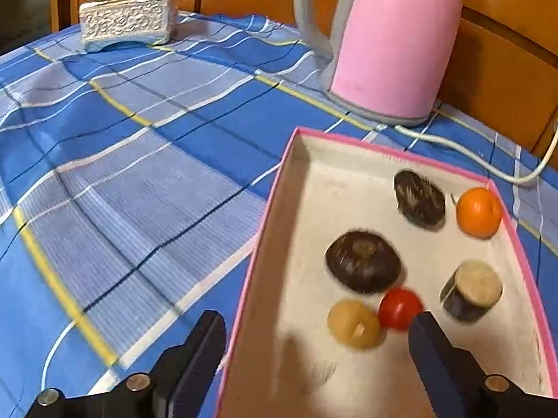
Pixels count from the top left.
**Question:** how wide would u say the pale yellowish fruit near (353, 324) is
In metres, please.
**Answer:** 0.026 metres

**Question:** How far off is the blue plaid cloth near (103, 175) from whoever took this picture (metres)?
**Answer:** 0.226 metres

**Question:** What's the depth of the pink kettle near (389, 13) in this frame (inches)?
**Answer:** 10.7 inches

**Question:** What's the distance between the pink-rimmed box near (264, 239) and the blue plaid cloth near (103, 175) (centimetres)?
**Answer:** 15.7 centimetres

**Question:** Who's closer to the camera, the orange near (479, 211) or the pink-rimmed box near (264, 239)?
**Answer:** the pink-rimmed box

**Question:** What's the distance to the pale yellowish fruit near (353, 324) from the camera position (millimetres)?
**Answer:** 160 millimetres

